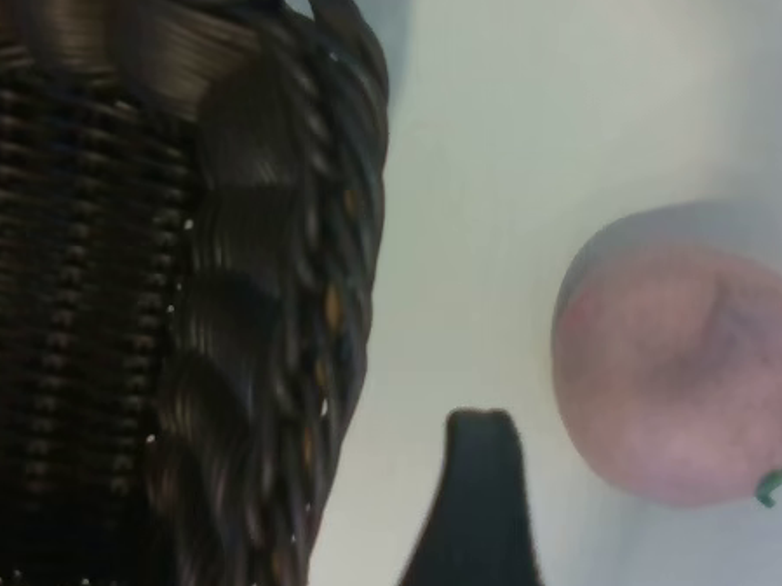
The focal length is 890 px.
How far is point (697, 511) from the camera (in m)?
0.255
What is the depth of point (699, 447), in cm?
22.0
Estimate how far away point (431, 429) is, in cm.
25.2
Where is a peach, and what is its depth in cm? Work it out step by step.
Position in the image: (695, 354)
Edges: (621, 487), (752, 262)
Span in pixels = sqrt((752 - 621)**2 + (487 - 262)**2) = 260 px
Real span ~ 6.8 cm
Depth = focal length * real span / span in pixels = 890 * 6.8 / 260 = 23.3 cm
